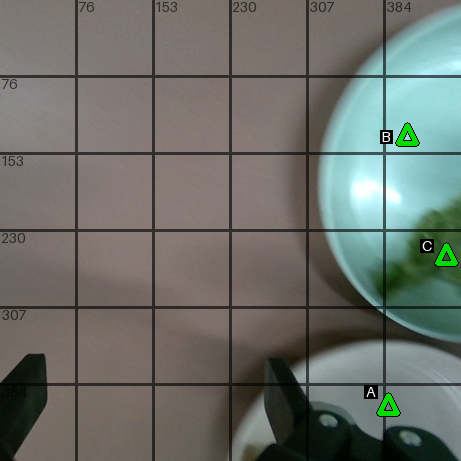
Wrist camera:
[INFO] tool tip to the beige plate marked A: 186 mm
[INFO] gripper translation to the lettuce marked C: right 186 mm, up 42 mm, forward 83 mm
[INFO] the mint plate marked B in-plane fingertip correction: right 157 mm, up 120 mm
